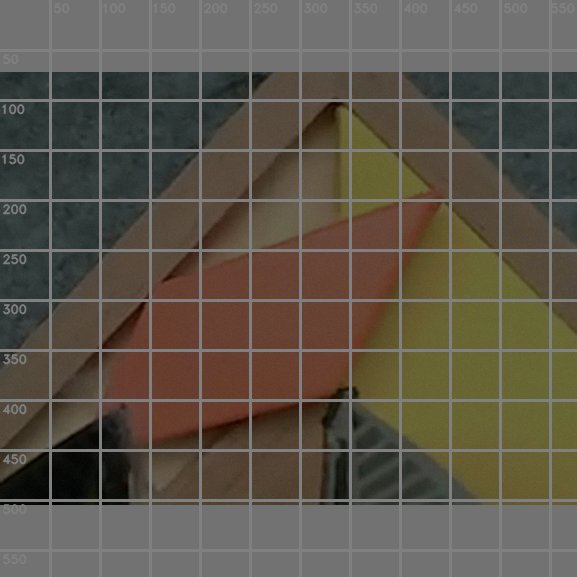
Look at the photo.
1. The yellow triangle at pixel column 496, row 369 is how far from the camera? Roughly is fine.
6 inches
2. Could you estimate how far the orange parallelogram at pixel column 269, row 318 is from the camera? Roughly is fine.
6 inches
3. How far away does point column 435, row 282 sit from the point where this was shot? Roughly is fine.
6 inches
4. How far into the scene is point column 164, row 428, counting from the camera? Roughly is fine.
6 inches
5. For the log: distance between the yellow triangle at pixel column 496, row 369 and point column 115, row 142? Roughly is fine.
3 inches
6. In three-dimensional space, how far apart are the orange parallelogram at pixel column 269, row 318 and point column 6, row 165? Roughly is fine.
2 inches
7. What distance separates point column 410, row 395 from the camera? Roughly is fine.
6 inches
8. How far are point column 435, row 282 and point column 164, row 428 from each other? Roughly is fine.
2 inches
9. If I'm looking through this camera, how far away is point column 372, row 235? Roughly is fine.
5 inches
